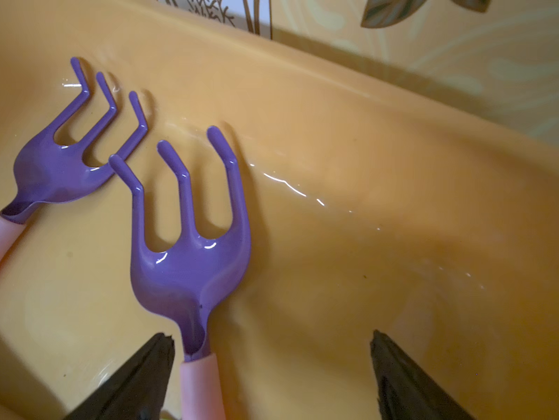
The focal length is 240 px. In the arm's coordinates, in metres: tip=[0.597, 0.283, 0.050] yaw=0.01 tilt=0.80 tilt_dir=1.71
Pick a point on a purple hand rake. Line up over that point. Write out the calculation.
Purple hand rake: pixel (191, 270)
Spot straight below the gripper: (271, 333)
Gap right in the picture ≈ -0.048 m
Gap up in the picture ≈ 0.031 m
Picture right, in the arm's axes = (cos(yaw), sin(yaw)) = (cos(0.01), sin(0.01)) = (1.000, 0.010)
Picture up, in the arm's axes = (-sin(yaw), cos(yaw)) = (-0.010, 1.000)
Move = gap right × picture right + gap up × picture up = -0.048 × (1.000, 0.010) + 0.031 × (-0.010, 1.000) = (-0.048, 0.031) m
New position = tip + move = (0.597, 0.283) + (-0.048, 0.031) = (0.549, 0.314) m
Distance to move = √((-0.048)² + 0.031²) = 0.057 m
Lined up to begin with (within 0.02 m)? 0.057 ≥ 0.02, so no
